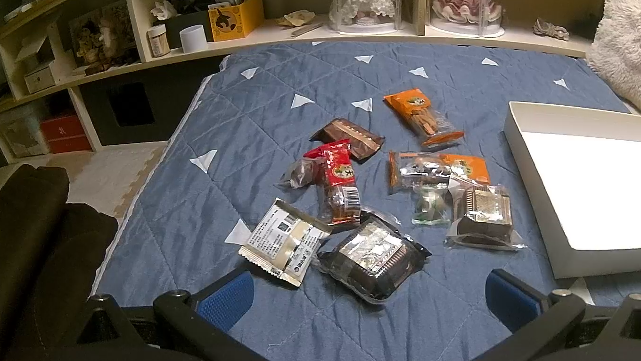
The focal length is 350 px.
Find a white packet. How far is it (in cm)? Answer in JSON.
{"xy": [283, 241], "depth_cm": 33.1}
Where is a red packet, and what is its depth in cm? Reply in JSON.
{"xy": [340, 178], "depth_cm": 39.7}
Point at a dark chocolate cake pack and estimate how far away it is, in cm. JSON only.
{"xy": [370, 258], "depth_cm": 31.7}
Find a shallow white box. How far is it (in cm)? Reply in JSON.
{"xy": [535, 175], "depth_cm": 38.8}
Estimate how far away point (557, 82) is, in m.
0.622
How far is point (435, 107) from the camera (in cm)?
54.4
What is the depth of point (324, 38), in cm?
74.5
